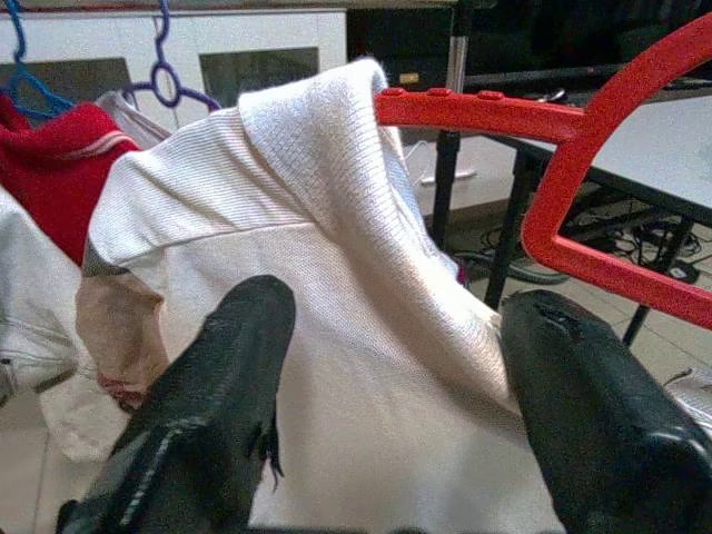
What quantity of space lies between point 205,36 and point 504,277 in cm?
69.1

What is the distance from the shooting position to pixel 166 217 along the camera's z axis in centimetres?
13.4

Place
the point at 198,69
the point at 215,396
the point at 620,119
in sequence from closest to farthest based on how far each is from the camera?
the point at 215,396
the point at 620,119
the point at 198,69

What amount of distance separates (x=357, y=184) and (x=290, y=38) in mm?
877

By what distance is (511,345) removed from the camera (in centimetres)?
9.4

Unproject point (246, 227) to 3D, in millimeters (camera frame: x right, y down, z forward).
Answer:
(-31, -11, 124)

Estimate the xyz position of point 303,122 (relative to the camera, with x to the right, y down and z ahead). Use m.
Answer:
(-0.013, -0.033, 0.104)

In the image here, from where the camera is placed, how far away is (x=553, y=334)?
0.081m

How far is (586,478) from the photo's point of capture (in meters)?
0.066

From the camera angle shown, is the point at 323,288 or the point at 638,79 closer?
the point at 638,79

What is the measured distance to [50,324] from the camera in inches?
13.79

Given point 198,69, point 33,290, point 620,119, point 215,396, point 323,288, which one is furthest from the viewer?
point 198,69

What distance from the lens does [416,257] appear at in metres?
0.099

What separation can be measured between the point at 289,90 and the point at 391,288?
5.4 cm

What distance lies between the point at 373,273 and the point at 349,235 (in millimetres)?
11

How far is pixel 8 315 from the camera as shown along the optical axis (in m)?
0.342

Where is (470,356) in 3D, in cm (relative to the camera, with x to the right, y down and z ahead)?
(2.3, 1.9, 9.5)

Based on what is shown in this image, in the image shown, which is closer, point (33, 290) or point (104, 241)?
point (104, 241)

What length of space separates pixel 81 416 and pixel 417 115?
0.450 metres

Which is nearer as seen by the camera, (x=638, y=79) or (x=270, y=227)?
(x=638, y=79)

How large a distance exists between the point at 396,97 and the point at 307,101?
2.3cm

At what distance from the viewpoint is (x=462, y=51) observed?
0.537m

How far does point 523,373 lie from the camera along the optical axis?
0.088 meters
